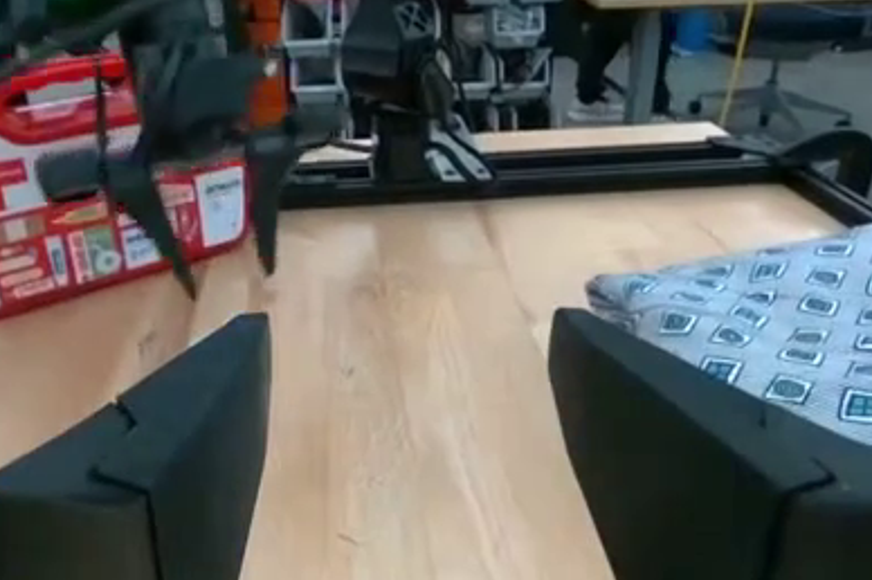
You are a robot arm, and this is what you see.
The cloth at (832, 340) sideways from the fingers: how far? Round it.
Right 10 inches

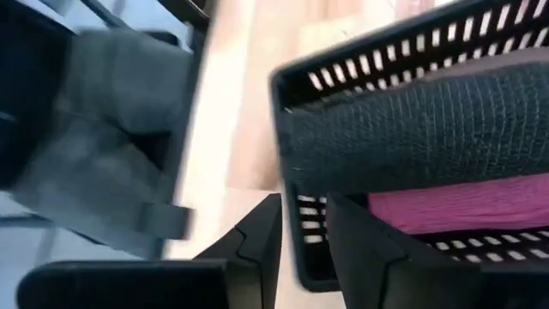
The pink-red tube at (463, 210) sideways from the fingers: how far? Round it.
Right 3 inches

